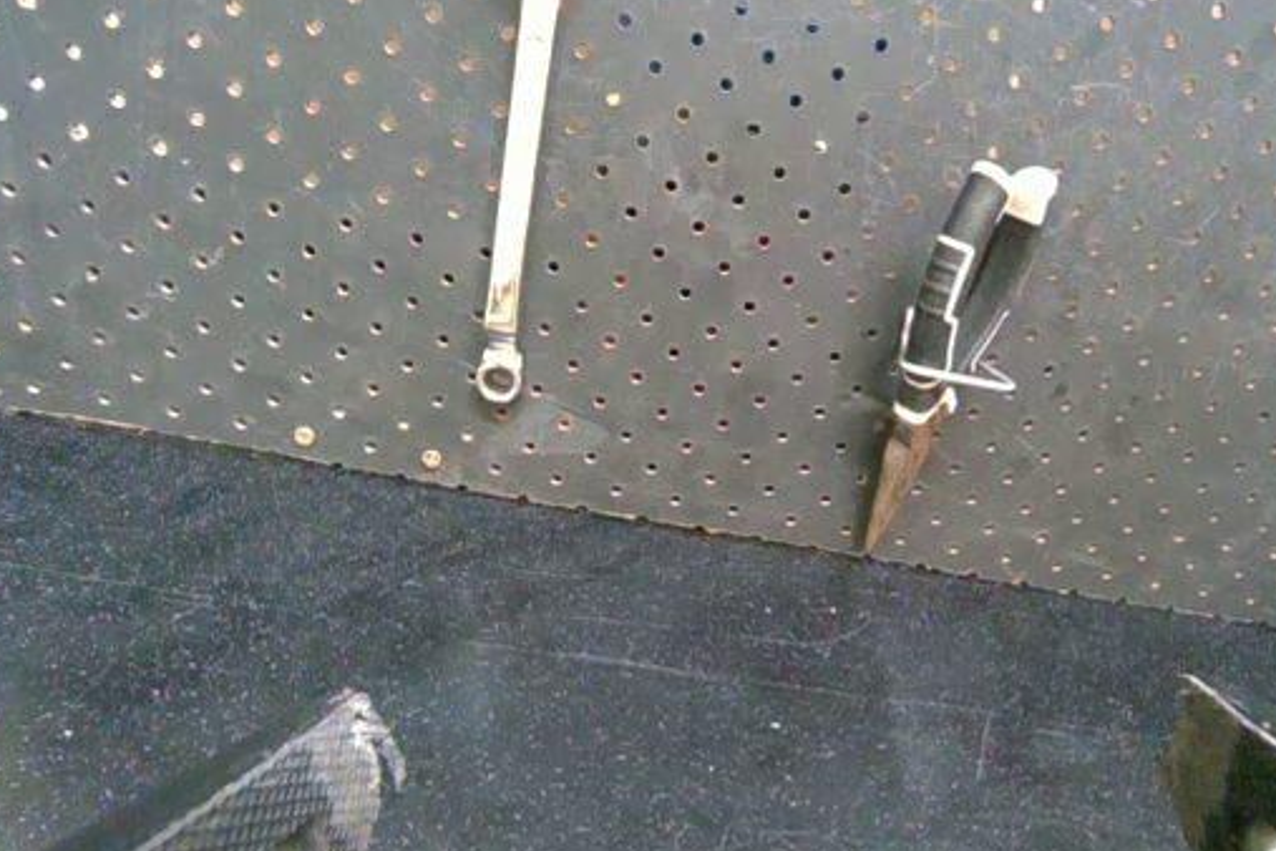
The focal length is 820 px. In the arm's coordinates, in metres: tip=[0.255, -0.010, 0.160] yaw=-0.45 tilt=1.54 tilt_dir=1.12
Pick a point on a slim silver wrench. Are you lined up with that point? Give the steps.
Slim silver wrench: at (512, 185)
Where the gripper would land if it went straight down: below the picture
Offset right in the picture: about -0.105 m
Offset up in the picture: about 0.234 m
Picture right, in the arm's axes = (cos(yaw), sin(yaw)) = (cos(-0.45), sin(-0.45)) = (0.900, -0.435)
Picture up, in the arm's axes = (-sin(yaw), cos(yaw)) = (0.435, 0.900)
Move = offset right * picture right + offset up * picture up = -0.105 * (0.900, -0.435) + 0.234 * (0.435, 0.900) = (0.007, 0.256) m
Goal = tip + move = (0.255, -0.010) + (0.007, 0.256) = (0.262, 0.246) m
Distance to move = sqrt(0.007^2 + 0.256^2) = 0.256 m
Lined up (within 0.02 m)? 0.256 >= 0.02, so no
